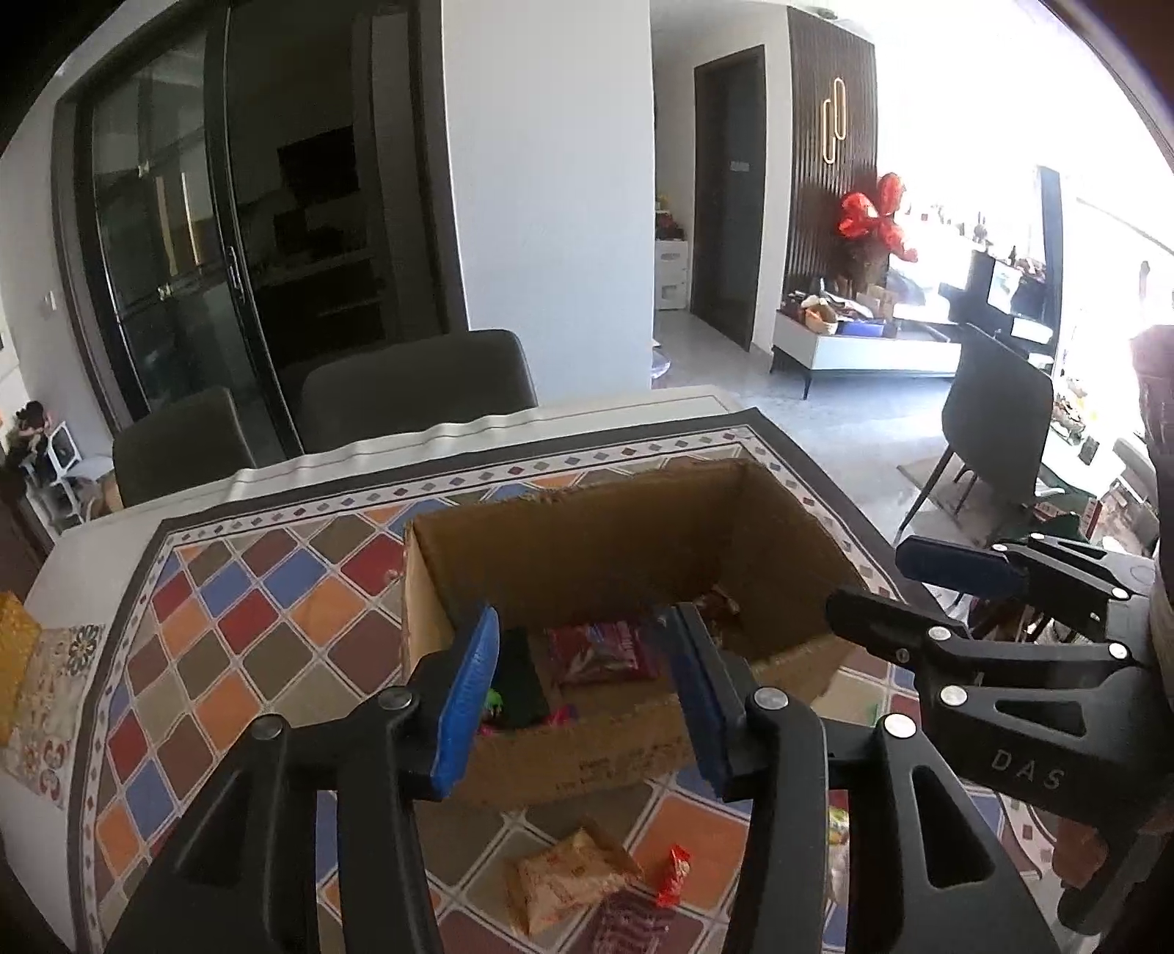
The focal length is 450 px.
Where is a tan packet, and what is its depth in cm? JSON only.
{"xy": [588, 866], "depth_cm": 18.8}
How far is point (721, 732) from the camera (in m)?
0.071
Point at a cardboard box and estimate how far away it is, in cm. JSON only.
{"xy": [621, 548], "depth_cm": 30.8}
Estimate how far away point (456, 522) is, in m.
0.262
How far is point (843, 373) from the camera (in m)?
2.081
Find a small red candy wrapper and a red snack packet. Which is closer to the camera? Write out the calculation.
Small red candy wrapper: at (674, 875), depth ≈ 19.3 cm
Red snack packet: at (596, 650), depth ≈ 32.2 cm
Depths: 19.3 < 32.2
Answer: small red candy wrapper
